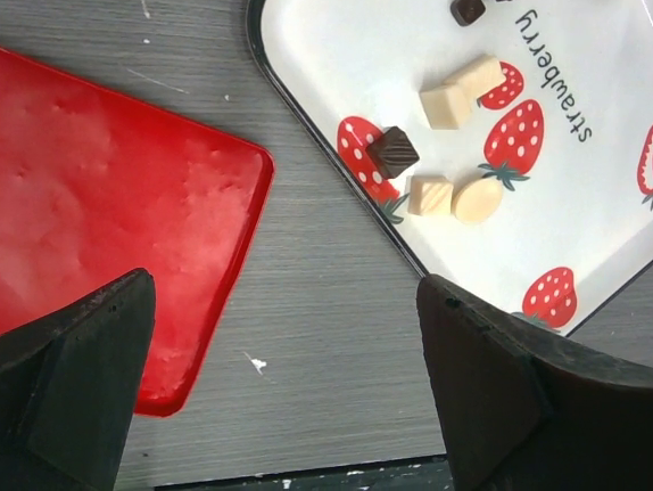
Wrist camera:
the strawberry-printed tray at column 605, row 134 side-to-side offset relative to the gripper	right 23.9cm
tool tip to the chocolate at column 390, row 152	19.1cm
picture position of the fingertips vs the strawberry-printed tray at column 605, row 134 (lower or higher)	lower
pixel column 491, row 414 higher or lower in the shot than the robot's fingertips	lower
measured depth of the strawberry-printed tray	36.7cm
